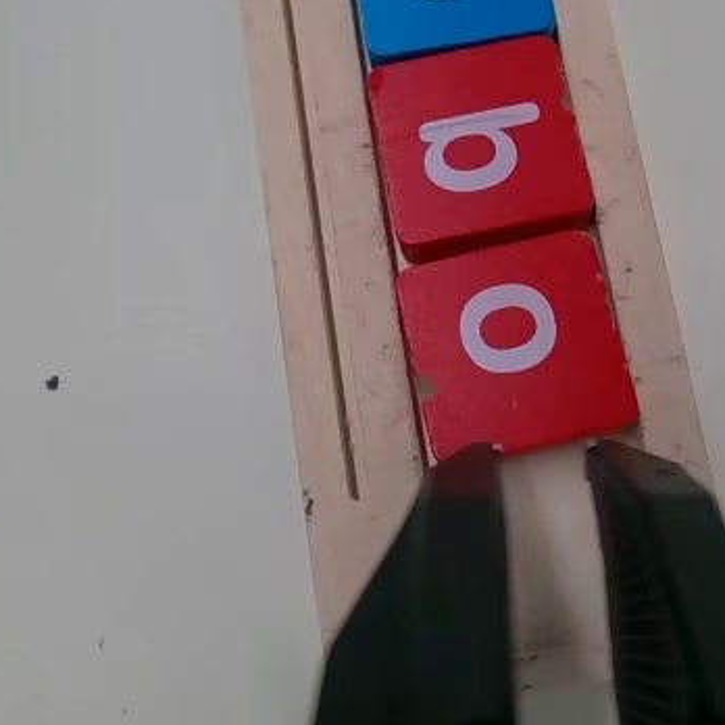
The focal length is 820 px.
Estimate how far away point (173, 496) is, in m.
0.132
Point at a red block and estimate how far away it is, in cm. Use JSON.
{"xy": [482, 159], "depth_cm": 13.1}
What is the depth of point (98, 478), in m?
0.133
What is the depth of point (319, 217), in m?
0.136
